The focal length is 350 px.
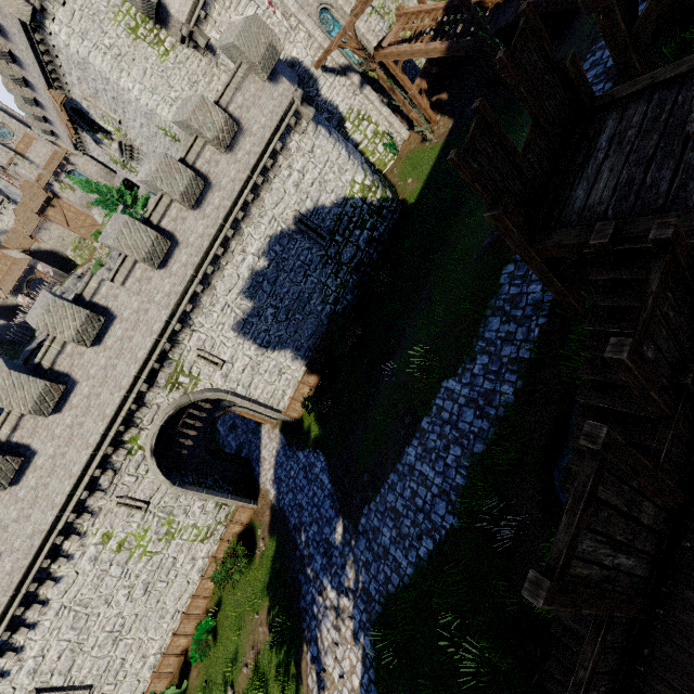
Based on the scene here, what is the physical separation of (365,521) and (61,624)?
47.9 feet

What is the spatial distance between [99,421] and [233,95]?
50.1 feet

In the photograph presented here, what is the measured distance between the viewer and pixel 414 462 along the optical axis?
11.4 metres

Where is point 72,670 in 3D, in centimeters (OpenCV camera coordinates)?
(-1238, 1458, 1563)

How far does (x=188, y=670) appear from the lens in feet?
56.1

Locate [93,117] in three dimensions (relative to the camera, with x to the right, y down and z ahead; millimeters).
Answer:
(-18618, -16864, 25516)

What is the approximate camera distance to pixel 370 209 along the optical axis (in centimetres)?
2042

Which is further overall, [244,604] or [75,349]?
[244,604]

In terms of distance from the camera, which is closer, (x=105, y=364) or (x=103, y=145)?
(x=105, y=364)

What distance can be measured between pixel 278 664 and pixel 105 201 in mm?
36716

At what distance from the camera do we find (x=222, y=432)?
86.8ft

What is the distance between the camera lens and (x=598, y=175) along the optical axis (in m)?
5.83

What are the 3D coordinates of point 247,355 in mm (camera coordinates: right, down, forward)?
(-5089, 417, 17797)

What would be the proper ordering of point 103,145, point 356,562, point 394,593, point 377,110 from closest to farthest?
1. point 394,593
2. point 356,562
3. point 377,110
4. point 103,145

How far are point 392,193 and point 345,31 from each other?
844 cm

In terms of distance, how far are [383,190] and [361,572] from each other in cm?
1939

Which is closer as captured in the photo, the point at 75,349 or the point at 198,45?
the point at 75,349

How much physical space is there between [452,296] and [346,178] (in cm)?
1082

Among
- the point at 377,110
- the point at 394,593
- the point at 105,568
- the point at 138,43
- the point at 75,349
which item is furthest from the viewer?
the point at 377,110

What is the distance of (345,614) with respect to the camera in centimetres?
1173

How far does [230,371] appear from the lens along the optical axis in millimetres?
17453

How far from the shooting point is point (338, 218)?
19453 millimetres

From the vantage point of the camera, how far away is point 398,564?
1082cm
